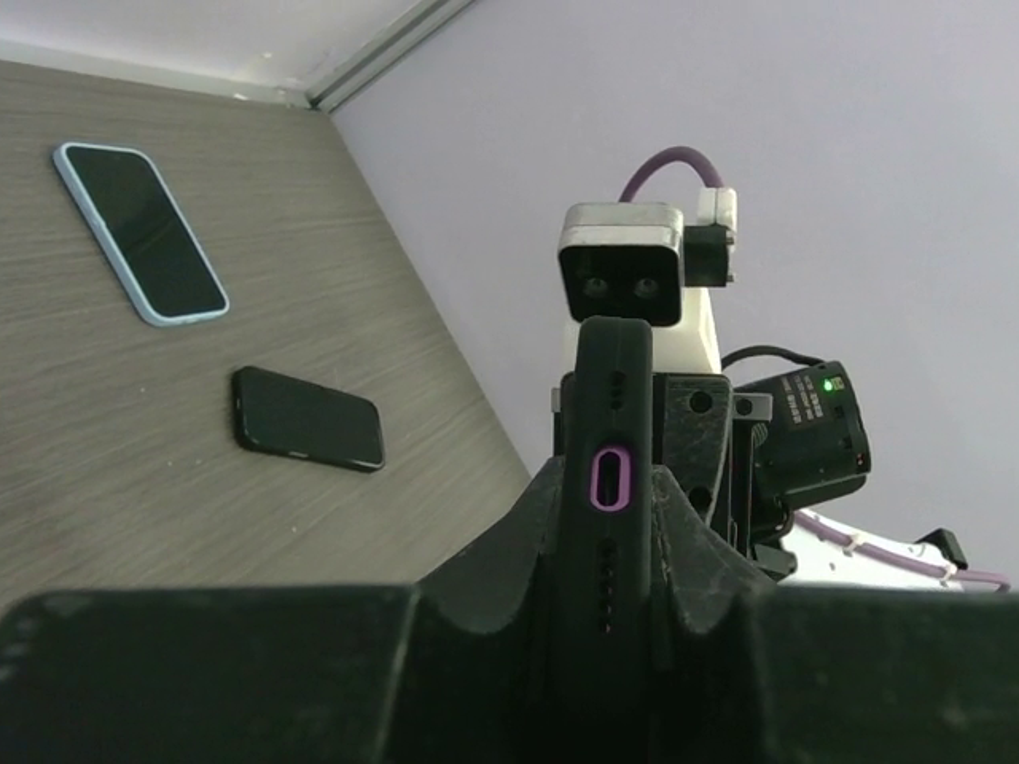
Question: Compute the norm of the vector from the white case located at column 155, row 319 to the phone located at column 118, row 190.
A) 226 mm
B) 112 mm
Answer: B

